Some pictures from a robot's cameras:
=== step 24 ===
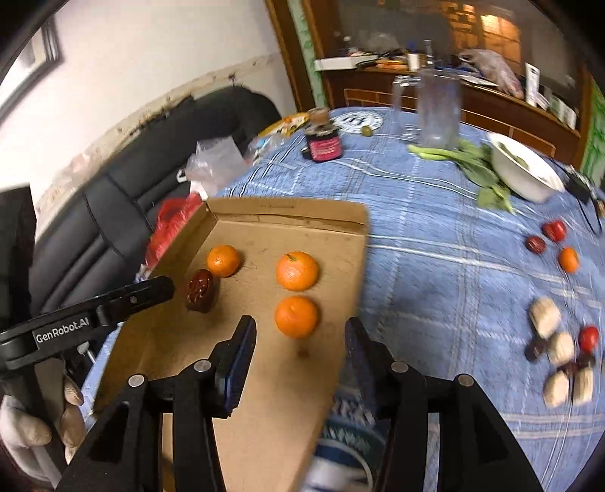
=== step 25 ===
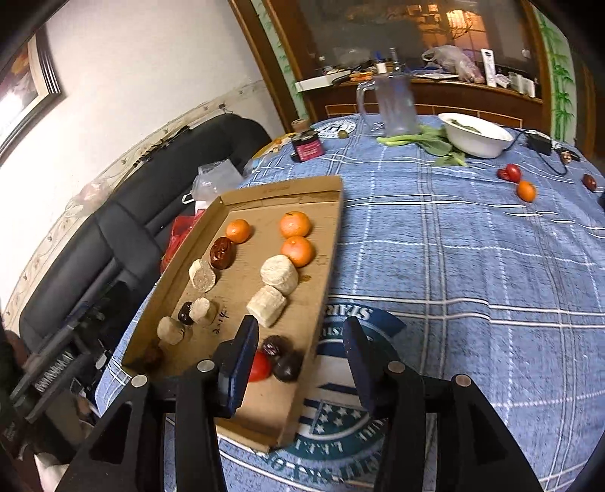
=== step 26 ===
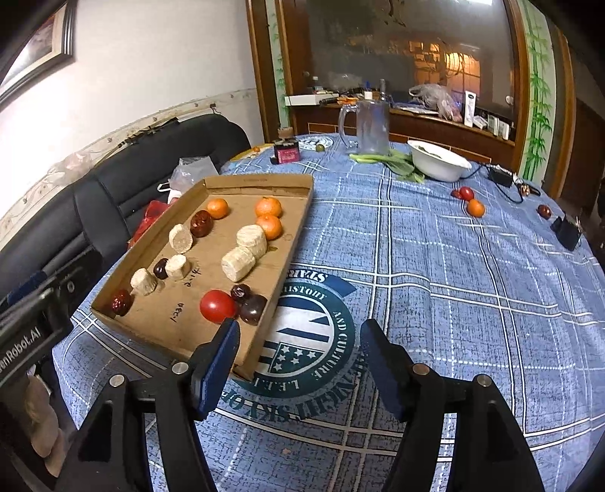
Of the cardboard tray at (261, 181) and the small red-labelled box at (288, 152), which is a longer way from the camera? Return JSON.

{"value": "small red-labelled box"}

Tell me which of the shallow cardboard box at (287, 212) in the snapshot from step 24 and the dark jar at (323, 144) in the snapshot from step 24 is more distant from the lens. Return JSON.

{"value": "dark jar"}

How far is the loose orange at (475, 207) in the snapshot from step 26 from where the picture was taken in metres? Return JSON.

{"value_m": 0.294}

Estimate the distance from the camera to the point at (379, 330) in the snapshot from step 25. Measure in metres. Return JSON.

{"value_m": 0.177}

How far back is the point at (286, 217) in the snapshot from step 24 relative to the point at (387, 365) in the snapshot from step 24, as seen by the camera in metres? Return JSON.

{"value_m": 0.185}

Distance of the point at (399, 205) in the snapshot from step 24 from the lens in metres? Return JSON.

{"value_m": 0.254}

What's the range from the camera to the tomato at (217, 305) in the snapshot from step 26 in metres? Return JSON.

{"value_m": 0.187}

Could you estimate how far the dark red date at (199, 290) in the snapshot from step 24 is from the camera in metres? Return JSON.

{"value_m": 0.205}

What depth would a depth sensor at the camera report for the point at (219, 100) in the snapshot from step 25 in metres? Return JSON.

{"value_m": 1.165}

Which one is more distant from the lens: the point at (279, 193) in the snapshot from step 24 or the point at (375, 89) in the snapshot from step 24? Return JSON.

{"value": "point at (375, 89) in the snapshot from step 24"}

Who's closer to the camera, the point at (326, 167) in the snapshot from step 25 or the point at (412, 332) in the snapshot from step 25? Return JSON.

{"value": "point at (412, 332) in the snapshot from step 25"}

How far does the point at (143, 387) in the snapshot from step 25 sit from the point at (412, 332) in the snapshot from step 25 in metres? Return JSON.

{"value_m": 0.181}

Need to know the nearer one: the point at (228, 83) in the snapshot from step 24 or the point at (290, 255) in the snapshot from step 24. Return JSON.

{"value": "point at (290, 255) in the snapshot from step 24"}

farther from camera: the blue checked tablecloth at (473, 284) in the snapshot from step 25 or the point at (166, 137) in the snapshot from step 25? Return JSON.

{"value": "point at (166, 137) in the snapshot from step 25"}

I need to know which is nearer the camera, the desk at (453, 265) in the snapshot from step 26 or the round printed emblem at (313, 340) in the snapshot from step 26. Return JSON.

{"value": "round printed emblem"}

